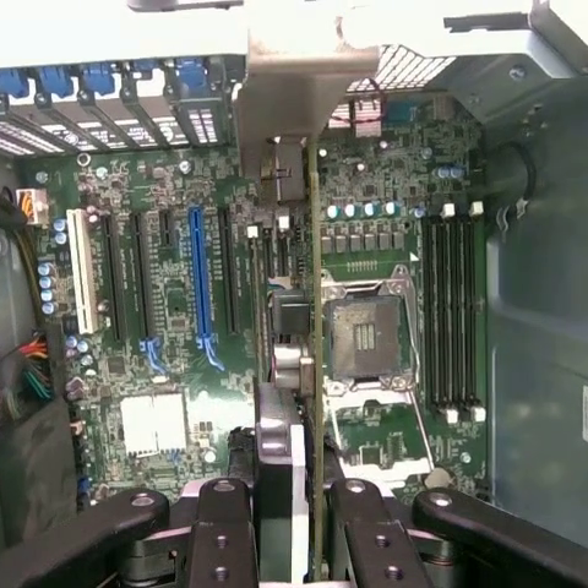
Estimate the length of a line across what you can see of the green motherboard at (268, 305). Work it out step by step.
Real span ≈ 31.3 cm
Edge pixels: (48, 313), (483, 298)
Span in pixels = sqrt((483 - 48)^2 + (313 - 298)^2) = 435 px
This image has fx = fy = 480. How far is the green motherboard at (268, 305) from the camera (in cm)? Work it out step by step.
Distance from the camera = focal length * real span / span in pixels = 480 * 31.3 / 435 = 34.5 cm
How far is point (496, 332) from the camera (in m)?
0.341
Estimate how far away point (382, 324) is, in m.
0.348
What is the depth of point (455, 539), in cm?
9.3
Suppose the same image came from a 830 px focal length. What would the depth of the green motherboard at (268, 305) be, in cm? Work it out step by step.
Distance from the camera = focal length * real span / span in pixels = 830 * 31.3 / 435 = 59.7 cm
